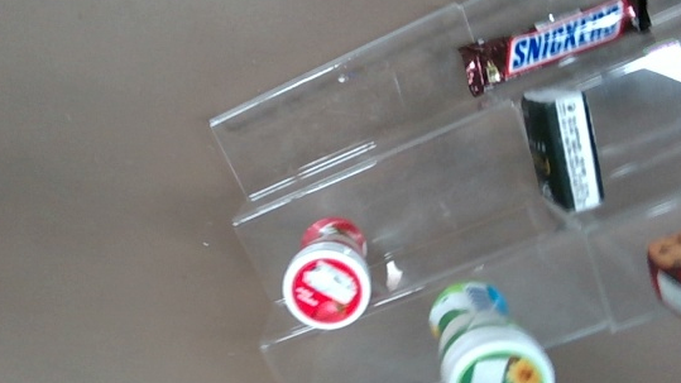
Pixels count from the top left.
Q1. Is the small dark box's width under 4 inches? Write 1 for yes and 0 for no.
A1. 1

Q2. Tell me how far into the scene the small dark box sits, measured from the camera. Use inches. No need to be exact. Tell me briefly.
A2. 12 inches.

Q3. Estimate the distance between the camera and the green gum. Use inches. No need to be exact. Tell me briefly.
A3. I'd estimate 10 inches.

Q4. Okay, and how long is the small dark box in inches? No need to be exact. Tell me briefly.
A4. About 3 inches, I think.

